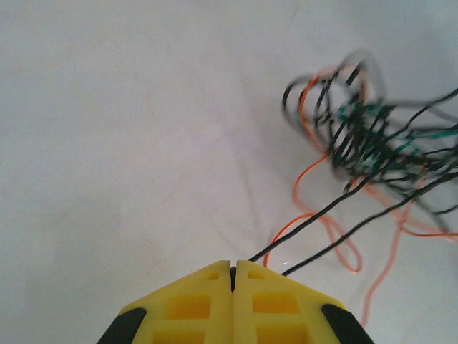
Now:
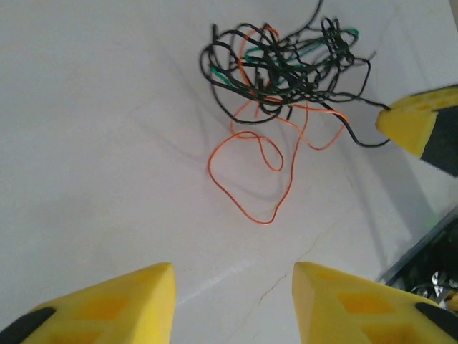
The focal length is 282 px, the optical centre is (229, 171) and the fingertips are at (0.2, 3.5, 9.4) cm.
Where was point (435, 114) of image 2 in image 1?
out of view
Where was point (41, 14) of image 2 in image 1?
[126, 18]
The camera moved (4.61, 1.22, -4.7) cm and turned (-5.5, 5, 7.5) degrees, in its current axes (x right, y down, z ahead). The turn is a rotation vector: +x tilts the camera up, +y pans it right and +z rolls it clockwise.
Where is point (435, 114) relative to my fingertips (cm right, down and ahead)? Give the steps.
Same point in image 1: out of view, so can't triangulate
Estimated depth ≈ 19.0 cm
Right of the camera ≈ 14.1 cm
Down from the camera ≈ -3.9 cm
From the fingertips = (right, down, depth) − fingertips = (14.1, -3.9, 19.0) − (0.2, 3.5, 9.4) = (13.9, -7.4, 9.6) cm
Would the fingertips close on that exact spot? no
